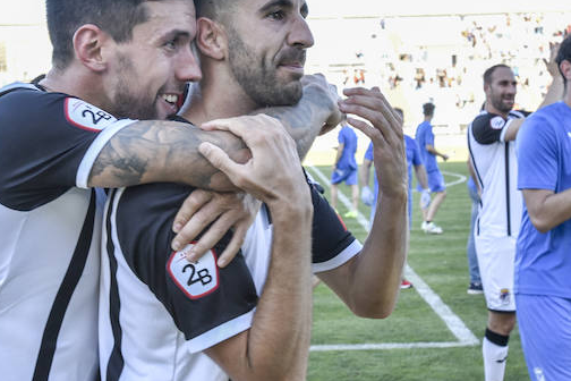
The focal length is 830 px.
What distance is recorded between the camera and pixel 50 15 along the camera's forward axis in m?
2.39

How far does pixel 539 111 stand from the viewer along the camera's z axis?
5159 millimetres

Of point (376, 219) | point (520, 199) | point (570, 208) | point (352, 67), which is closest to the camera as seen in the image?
point (376, 219)

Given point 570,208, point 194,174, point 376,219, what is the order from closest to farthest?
point 194,174 < point 376,219 < point 570,208

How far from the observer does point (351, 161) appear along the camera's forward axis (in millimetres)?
18472

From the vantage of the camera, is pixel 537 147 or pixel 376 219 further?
pixel 537 147

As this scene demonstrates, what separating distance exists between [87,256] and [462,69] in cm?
4620

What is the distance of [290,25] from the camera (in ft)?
7.96

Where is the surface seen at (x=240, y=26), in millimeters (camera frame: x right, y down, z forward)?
(-131, -479, 2405)

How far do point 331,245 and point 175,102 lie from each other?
2.46 ft

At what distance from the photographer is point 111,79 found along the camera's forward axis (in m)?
2.28

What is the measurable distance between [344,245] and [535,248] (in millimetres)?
2549

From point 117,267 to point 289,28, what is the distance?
87cm

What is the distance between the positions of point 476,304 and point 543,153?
5468mm

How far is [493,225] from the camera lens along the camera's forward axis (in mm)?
7548

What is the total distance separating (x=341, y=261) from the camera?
2833 millimetres

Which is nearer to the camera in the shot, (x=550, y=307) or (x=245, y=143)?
(x=245, y=143)

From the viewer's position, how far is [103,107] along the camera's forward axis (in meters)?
2.31

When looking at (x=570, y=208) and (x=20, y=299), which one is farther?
(x=570, y=208)

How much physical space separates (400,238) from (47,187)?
1166mm

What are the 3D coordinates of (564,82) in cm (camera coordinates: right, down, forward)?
(188, -73, 560)

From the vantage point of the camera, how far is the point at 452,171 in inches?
1075

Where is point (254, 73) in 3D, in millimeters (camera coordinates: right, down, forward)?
(-91, -342, 2405)
